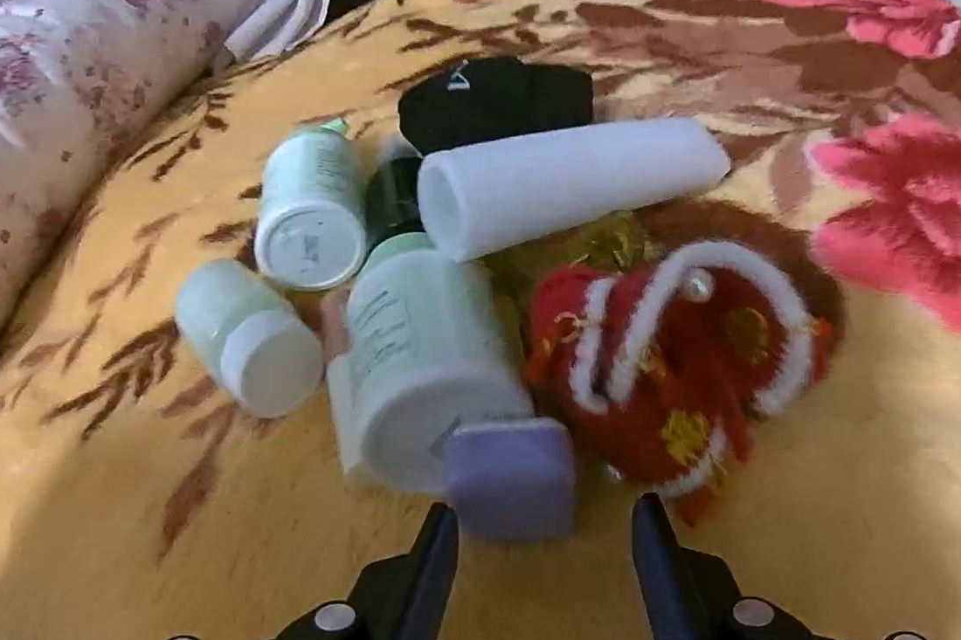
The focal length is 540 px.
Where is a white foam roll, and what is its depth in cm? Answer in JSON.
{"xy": [570, 183], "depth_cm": 15.0}
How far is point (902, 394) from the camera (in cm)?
14.2
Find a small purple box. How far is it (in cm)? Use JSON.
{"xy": [511, 484], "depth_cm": 12.4}
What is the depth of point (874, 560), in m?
0.11
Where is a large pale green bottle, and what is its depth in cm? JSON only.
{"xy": [424, 363], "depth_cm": 12.5}
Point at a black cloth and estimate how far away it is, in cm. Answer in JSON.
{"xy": [497, 103], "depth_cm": 18.9}
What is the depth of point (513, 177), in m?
0.14
